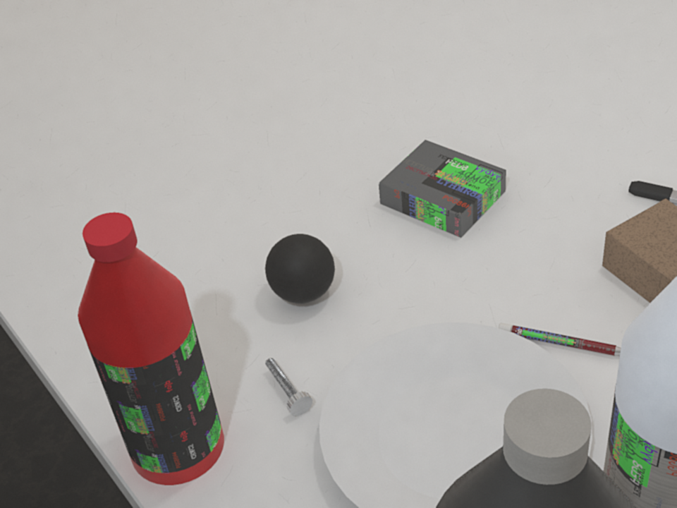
What's farther from the viewpoint: the bottle at (x=148, y=356) or the ball at (x=300, y=268)? Answer: The more distant is the ball.
What's farther from the viewpoint: the plate at (x=428, y=409) or the box at (x=443, y=188)? Answer: The more distant is the box.
What's farther from the viewpoint: the surface at (x=408, y=439) or the surface at (x=183, y=192)? Answer: The more distant is the surface at (x=183, y=192).
What's farther from the viewpoint: the surface at (x=230, y=487) or the surface at (x=10, y=461)? Answer: The more distant is the surface at (x=10, y=461).
What's farther from the viewpoint: the surface at (x=207, y=77) or the surface at (x=438, y=487)? Answer: The more distant is the surface at (x=207, y=77).
Is the surface at (x=298, y=490) more than 130 cm from where the picture was taken? Write 1 for yes and 0 for no. Answer: 0
What's the as-the-crow-flies distance from the plate at (x=428, y=409) to the bottle at (x=148, y=356) in centimetres? Answer: Somewhere around 22.1 cm.
